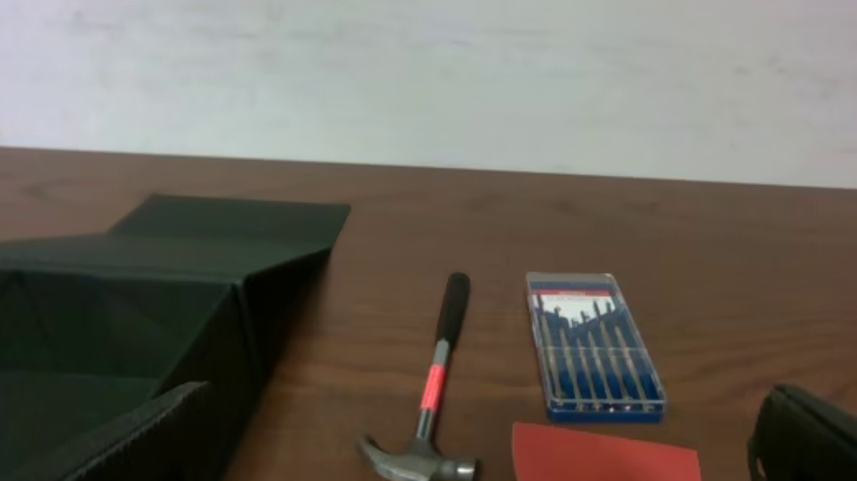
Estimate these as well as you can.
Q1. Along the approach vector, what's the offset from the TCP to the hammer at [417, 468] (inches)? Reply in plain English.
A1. The approach-axis offset between the TCP and the hammer at [417, 468] is 4.8 in.

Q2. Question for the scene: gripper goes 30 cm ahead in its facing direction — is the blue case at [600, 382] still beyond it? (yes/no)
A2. no

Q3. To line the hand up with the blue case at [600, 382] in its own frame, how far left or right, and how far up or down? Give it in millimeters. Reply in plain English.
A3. The in-plane displacement from the gripper axis to the blue case at [600, 382] amounts to 79 mm right and 147 mm down.

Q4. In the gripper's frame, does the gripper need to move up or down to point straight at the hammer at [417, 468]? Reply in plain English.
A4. To aim directly at the hammer at [417, 468], the end effector must shift, in its own frame, down.

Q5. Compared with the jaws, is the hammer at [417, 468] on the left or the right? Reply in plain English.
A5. Relative to my fingers, the hammer at [417, 468] is on my left.

